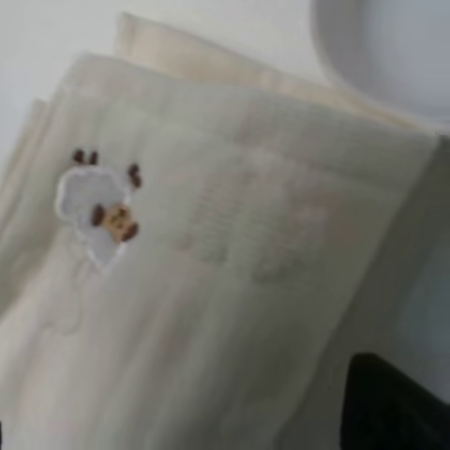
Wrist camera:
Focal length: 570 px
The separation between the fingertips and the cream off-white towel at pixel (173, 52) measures ten centimetres.
